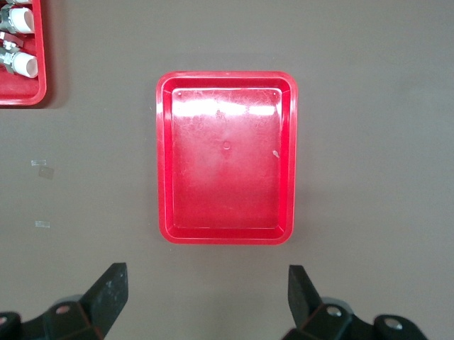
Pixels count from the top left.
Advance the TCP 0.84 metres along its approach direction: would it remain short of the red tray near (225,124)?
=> No.
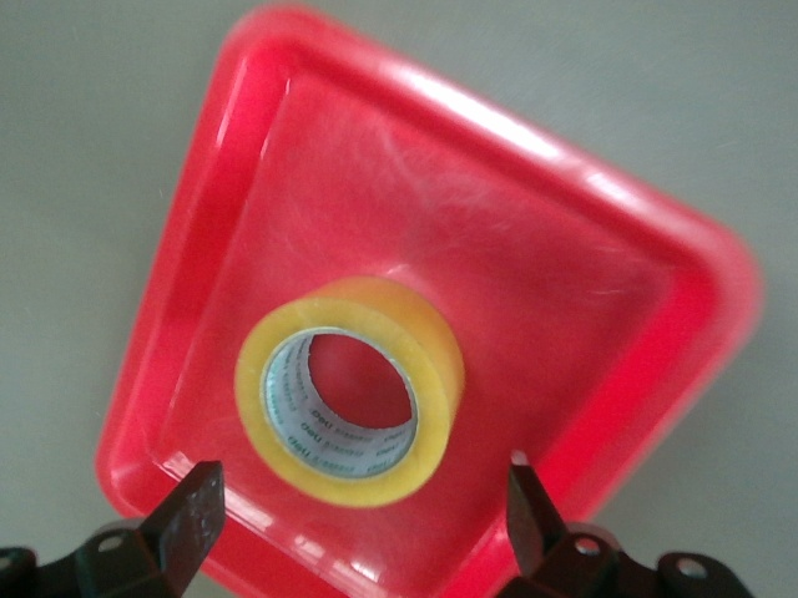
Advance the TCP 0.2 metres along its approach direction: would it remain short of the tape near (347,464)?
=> No.
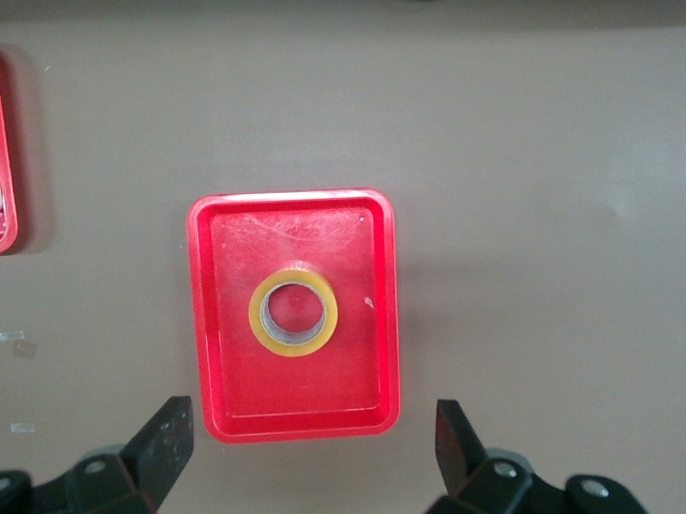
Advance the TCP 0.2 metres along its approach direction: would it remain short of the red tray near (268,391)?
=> Yes.
